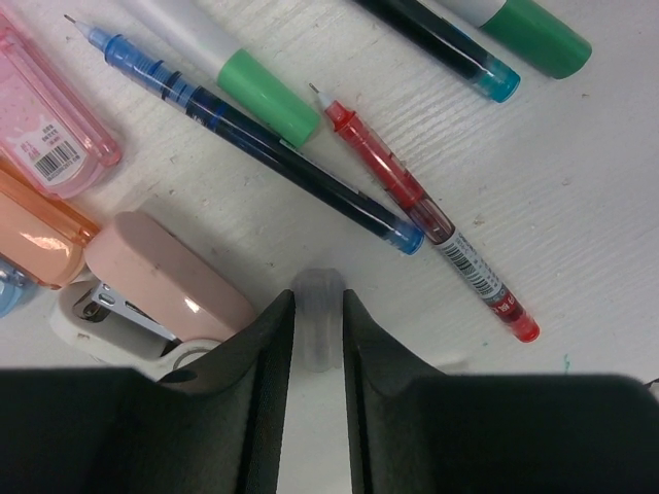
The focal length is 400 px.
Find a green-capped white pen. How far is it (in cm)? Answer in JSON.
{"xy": [263, 95], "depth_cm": 11.4}
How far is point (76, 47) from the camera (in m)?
0.114
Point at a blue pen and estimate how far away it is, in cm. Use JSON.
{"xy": [269, 147], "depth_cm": 12.1}
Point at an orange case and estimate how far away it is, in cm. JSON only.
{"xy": [36, 232], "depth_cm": 12.3}
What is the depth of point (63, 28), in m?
0.112
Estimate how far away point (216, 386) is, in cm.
6.8
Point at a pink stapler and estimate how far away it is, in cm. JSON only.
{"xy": [170, 276], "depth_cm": 12.2}
